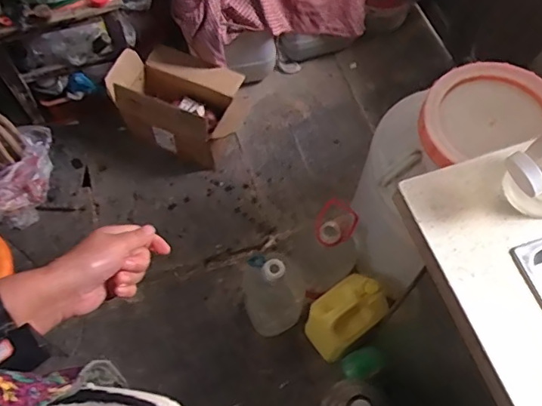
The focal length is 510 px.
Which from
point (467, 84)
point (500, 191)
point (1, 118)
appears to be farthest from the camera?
point (1, 118)

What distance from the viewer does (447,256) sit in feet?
2.414

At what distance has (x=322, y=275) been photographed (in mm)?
1328

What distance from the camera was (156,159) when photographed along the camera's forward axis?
1658mm

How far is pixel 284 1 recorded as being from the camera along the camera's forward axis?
5.069ft

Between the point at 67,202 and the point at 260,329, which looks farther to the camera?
the point at 67,202

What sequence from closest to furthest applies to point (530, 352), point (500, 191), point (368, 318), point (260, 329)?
point (530, 352) → point (500, 191) → point (368, 318) → point (260, 329)

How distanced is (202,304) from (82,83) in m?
0.834

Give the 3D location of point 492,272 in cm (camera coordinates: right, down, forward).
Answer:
(31.7, 10.0, 72.8)

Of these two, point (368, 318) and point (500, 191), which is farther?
point (368, 318)

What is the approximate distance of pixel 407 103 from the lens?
45.31 inches

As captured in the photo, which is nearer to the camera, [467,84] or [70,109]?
[467,84]

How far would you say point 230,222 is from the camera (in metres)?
1.596

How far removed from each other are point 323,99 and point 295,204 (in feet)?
1.436

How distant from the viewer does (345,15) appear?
1647 mm

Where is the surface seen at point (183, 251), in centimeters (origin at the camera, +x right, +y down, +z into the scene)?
(-26.2, 14.6, 152.1)

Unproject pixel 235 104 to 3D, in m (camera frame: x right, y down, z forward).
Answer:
(-0.109, -0.302, 1.553)

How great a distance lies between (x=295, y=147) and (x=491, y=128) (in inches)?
30.80

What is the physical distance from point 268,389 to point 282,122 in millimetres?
899

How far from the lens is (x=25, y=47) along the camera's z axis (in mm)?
1477

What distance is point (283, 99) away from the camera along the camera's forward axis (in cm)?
184.3

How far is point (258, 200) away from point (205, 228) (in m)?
0.191

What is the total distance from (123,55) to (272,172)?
58.9 centimetres
